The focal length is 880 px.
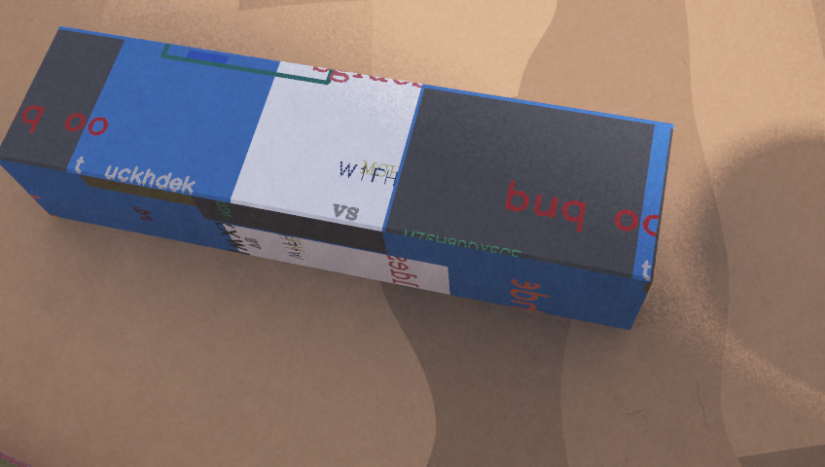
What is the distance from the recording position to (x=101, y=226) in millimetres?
274

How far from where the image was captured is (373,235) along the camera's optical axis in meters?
0.230

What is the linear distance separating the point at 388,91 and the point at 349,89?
0.036ft

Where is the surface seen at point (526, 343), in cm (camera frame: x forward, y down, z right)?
(24.9, 3.1, 3.2)

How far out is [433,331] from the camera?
0.828ft

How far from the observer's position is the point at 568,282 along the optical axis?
0.747 ft

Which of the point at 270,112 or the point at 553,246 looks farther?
the point at 270,112

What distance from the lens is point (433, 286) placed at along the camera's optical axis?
0.253 meters

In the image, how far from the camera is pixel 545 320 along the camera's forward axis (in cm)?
25.1

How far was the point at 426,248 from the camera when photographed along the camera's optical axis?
230mm

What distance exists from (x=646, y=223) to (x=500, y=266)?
0.038m

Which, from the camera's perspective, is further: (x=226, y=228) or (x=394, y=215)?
(x=226, y=228)

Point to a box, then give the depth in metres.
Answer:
(347,172), 0.234 metres

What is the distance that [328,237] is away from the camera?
0.239m

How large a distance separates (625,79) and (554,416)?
0.113m

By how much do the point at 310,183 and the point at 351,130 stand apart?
0.019m

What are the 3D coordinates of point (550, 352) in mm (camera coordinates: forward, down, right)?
(247, 33, 38)
